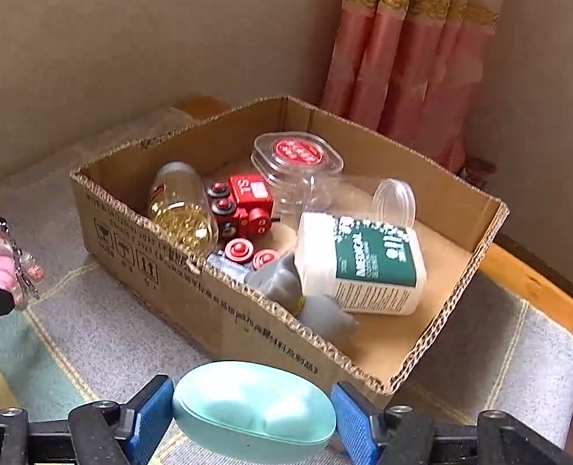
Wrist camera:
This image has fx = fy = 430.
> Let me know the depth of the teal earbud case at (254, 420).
The teal earbud case at (254, 420) sits about 11.2 cm away.
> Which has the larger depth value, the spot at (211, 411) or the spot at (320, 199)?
The spot at (320, 199) sits farther back.
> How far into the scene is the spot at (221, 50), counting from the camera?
I'd say 57.8 cm.
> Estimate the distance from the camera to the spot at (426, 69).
Maybe 77.0 cm.
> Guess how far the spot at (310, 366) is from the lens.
Somewhere near 20.2 cm.
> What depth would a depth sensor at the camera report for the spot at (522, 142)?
Around 116.0 cm.
